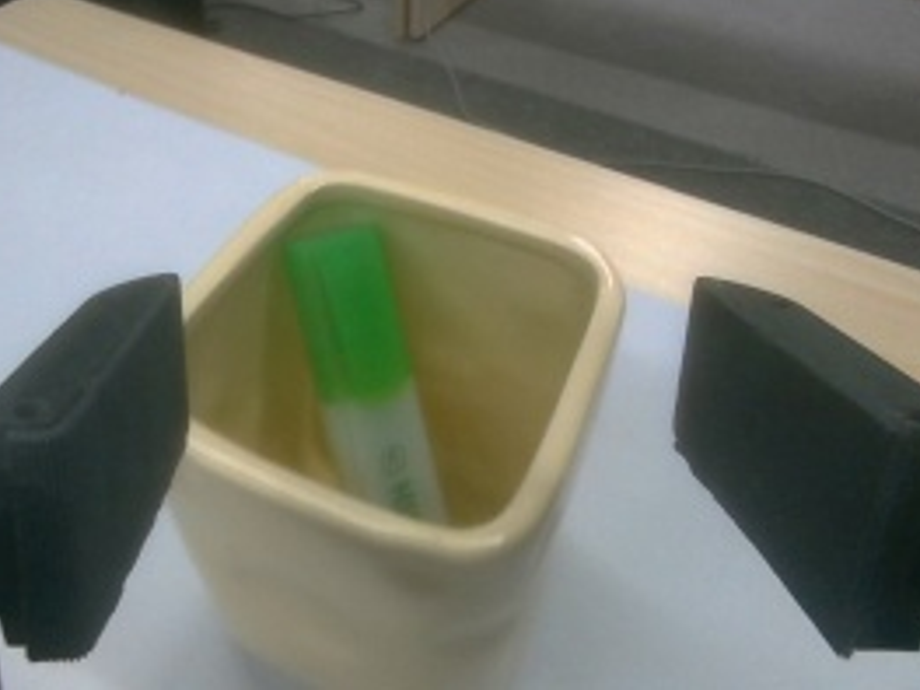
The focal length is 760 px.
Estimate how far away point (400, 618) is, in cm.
13.6
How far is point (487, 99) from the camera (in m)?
1.665
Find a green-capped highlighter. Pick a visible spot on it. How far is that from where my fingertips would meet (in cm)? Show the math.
Where the fingertips would meet: at (426, 313), depth ≈ 11.2 cm
Green-capped highlighter: at (337, 260), depth ≈ 17.5 cm
Ahead = object depth - fingertip depth = 17.5 - 11.2 = 6.3 cm
Right of the fingertips ≈ -1.5 cm
Down from the fingertips ≈ -0.8 cm
Total distance = √(ahead² + right² + down²) = √(6.3² + (-1.5)² + (-0.8)²) = 6.5 cm
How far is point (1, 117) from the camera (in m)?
0.405
